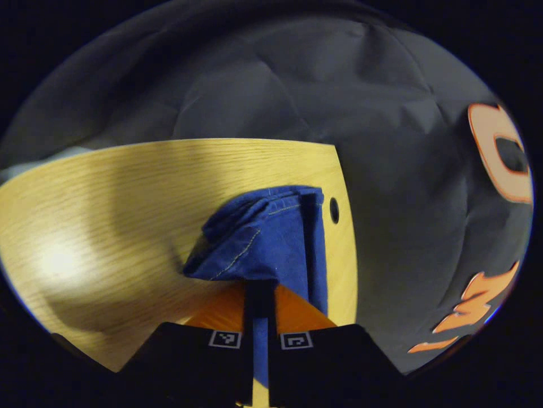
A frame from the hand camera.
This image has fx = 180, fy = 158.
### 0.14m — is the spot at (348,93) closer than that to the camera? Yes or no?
No.

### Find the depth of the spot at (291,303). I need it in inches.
I'd say 4in.

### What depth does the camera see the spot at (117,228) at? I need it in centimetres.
Roughly 7cm from the viewpoint.

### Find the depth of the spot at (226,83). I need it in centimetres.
Depth: 38cm.

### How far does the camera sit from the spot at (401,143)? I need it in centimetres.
Roughly 34cm.

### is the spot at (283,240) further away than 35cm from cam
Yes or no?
No.

